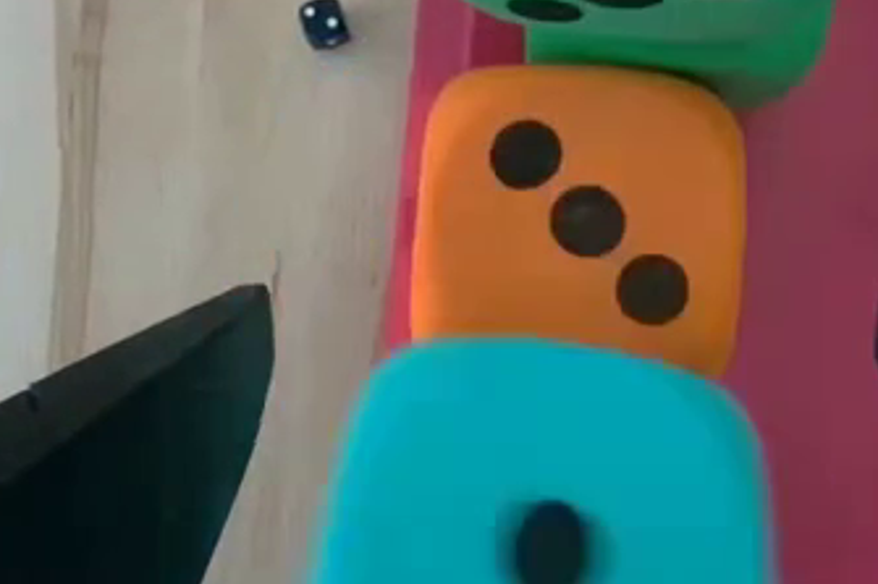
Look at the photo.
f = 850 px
Looking down the gripper's axis, how far ahead of the tips is the orange die seen at (575, 223)? Roughly is fine. -> It's 3 inches.
What would it take, sideways and vertically, for the arm to point at the soft teal foam die seen at (535, 485)? Roughly is fine. -> Shift 0 inches to the left and 2 inches down.
